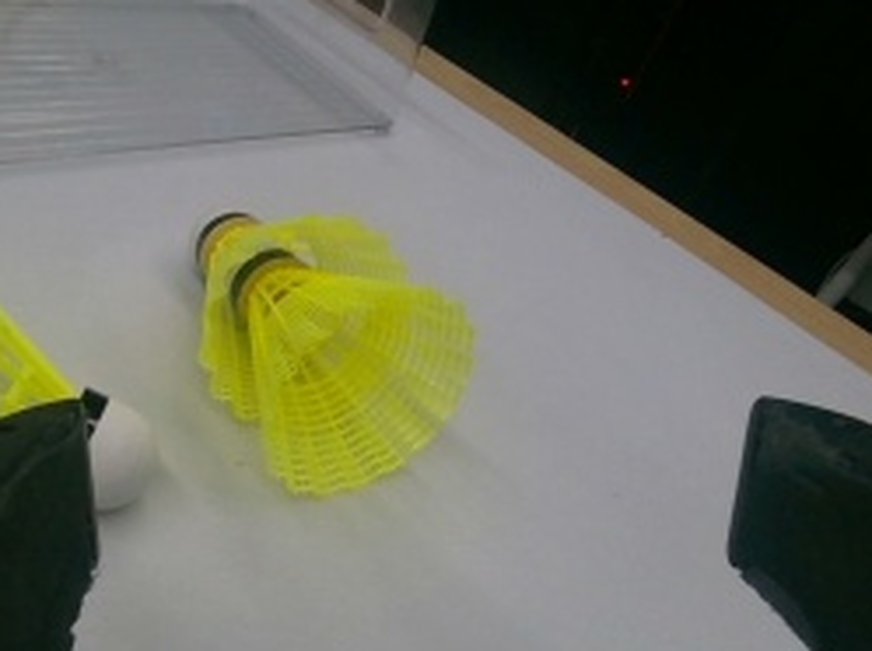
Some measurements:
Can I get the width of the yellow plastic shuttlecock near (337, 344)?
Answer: I'd say 7.7 cm.
